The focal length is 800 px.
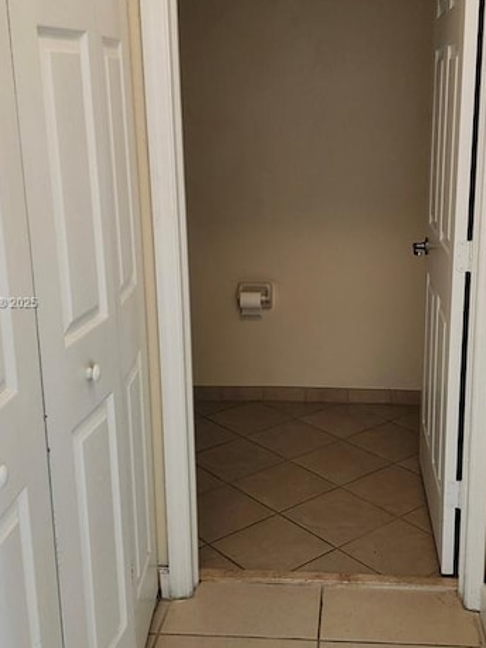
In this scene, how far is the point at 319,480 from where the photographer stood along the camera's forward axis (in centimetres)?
329

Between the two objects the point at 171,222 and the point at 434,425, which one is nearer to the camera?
the point at 171,222

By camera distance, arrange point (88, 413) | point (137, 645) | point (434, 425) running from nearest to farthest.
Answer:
point (88, 413)
point (137, 645)
point (434, 425)

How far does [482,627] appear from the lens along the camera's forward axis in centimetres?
234

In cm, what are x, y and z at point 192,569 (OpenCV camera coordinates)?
(-15, 77, 258)

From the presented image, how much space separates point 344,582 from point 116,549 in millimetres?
893

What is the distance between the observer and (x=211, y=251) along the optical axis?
3.92m

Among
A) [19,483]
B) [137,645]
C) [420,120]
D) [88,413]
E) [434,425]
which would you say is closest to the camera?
[19,483]

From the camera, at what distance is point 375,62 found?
11.7 ft

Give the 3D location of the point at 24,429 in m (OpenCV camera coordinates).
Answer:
(-0.40, 0.19, 1.51)

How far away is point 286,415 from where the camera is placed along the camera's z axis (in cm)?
393

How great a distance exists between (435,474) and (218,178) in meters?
1.80

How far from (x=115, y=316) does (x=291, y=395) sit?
2.22 metres

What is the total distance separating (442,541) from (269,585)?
58cm

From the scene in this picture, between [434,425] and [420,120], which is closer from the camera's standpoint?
[434,425]

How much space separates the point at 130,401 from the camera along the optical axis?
2.17m

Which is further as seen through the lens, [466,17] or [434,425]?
[434,425]

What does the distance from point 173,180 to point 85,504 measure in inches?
35.6

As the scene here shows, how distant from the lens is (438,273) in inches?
105

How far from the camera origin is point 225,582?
263 centimetres

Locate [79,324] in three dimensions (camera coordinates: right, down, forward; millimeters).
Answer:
(-348, 1, 1761)

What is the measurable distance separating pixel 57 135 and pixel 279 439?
2.32 m

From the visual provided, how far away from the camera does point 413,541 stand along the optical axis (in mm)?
2814
